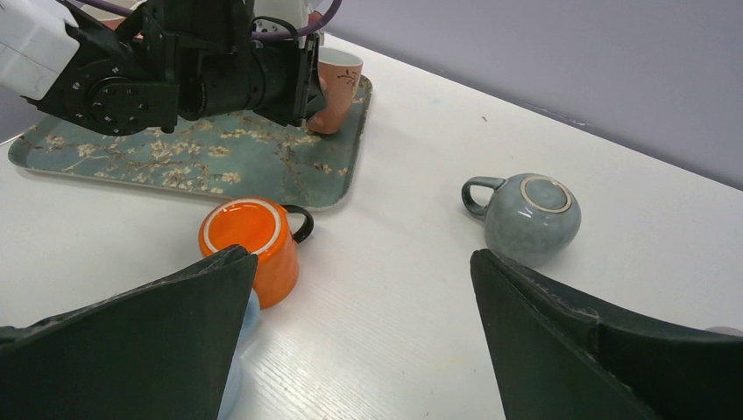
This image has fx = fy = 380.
- Would a person facing the camera need to reach to their right to get the orange mug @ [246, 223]?
A) no
B) yes
- B
- Want the tray @ [230, 157] farther from the image centre? Push it from which side, left or right?
A) right
B) left
- A
- If a hook dragged the tray @ [230, 157] horizontally until it reached the nearer side edge of the picture, would it move left or right?
A) right
B) left
- B
